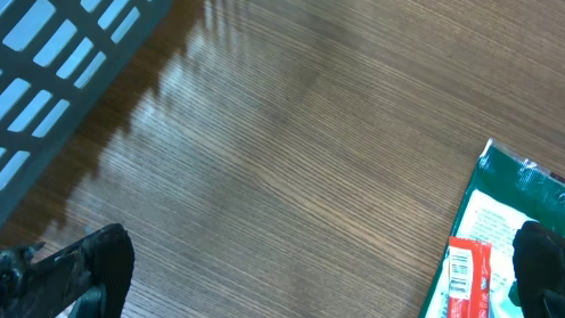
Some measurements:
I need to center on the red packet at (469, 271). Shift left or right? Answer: right
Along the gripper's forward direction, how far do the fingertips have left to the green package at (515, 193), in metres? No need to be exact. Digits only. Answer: 0.16
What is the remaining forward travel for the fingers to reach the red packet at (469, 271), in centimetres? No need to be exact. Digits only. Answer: 12
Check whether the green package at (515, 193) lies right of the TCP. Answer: Yep
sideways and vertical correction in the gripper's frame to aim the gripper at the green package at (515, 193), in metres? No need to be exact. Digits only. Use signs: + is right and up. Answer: [0.15, -0.11]
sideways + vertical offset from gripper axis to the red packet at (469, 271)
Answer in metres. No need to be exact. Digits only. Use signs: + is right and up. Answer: [0.11, -0.15]
